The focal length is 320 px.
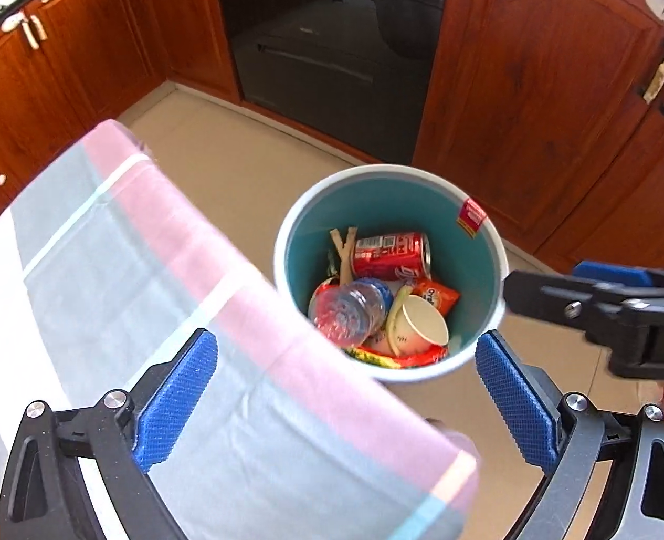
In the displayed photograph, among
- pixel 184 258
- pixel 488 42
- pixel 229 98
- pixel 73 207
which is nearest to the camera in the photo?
pixel 184 258

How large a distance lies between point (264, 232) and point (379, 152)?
36.0 centimetres

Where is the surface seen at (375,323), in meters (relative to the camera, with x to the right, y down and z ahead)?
(0.046, 0.058, 0.338)

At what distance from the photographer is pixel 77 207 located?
0.275 m

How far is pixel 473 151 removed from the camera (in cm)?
56.7

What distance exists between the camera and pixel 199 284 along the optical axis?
0.768 ft

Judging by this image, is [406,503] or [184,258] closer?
[406,503]

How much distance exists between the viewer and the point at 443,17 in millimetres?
373

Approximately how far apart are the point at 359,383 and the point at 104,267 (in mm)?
240

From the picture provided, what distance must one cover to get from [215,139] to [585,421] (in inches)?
45.03

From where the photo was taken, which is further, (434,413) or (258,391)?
(434,413)

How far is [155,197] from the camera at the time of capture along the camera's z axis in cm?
27.3

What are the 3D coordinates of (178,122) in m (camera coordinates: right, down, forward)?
(-0.596, -0.551, 1.045)

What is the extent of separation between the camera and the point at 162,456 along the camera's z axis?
0.225 ft

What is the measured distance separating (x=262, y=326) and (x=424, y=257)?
23.1cm

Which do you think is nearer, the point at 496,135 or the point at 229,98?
the point at 496,135

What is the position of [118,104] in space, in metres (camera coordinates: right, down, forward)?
(-0.858, -0.631, 0.948)

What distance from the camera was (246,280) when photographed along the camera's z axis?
23.5 cm

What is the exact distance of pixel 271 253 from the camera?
800mm

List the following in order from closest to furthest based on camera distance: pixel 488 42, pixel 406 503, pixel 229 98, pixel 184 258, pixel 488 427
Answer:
1. pixel 406 503
2. pixel 184 258
3. pixel 488 42
4. pixel 488 427
5. pixel 229 98

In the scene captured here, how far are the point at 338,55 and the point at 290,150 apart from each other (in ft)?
1.358

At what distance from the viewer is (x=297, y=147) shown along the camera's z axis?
0.955 metres

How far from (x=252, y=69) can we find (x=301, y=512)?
3.158 ft
